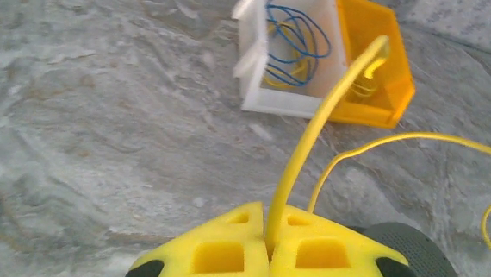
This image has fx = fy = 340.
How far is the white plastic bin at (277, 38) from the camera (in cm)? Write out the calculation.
Actual size ≈ 13.2 cm
Edges: (238, 40), (341, 37)
Size in the image = √((341 - 238)² + (40 - 37)²) = 103 px
Distance = focal length · actual size / size in the image = 340 · 13.2 / 103 = 43.6 cm
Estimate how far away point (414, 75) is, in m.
0.620
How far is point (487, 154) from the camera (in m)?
0.636
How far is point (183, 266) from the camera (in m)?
0.063
